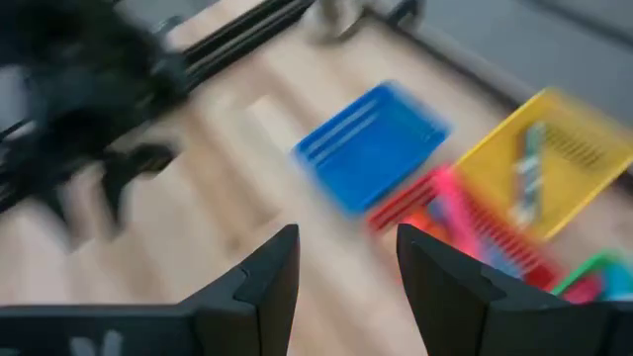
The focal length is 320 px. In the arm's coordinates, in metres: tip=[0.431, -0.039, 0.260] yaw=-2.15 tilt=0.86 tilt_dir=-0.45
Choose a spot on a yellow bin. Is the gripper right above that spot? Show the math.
Yellow bin: pixel (587, 146)
Where the gripper would land: (363, 312)
Gap right in the picture ~ 0.264 m
Gap up in the picture ~ 0.169 m
Picture right, in the arm's axes = (cos(yaw), sin(yaw)) = (cos(-2.15), sin(-2.15)) = (-0.547, -0.837)
Picture up, in the arm's axes = (-sin(yaw), cos(yaw)) = (0.837, -0.547)
Move = gap right * picture right + gap up * picture up = 0.264 * (-0.547, -0.837) + 0.169 * (0.837, -0.547) = (-0.003, -0.313) m
Target = tip + move = (0.431, -0.039) + (-0.003, -0.313) = (0.428, -0.352) m
Distance to move = sqrt((-0.003)**2 + (-0.313)**2) = 0.313 m
Lined up (within 0.02 m)? 0.313 >= 0.02, so no
